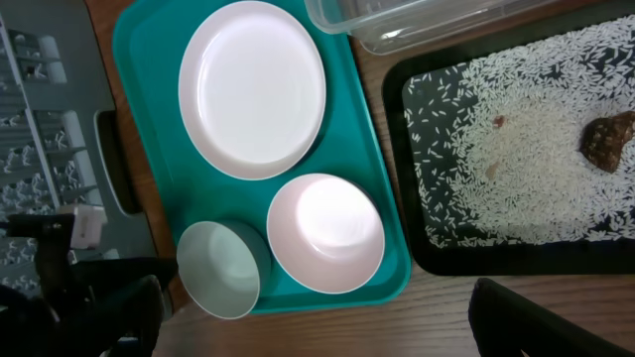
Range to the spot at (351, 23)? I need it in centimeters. 20.9 centimeters
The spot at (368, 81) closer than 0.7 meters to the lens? yes
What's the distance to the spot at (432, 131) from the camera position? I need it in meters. 0.294 meters
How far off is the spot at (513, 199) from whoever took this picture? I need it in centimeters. 27.7 centimeters
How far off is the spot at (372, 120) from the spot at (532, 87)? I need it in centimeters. 13.3 centimeters
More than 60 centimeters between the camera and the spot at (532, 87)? no
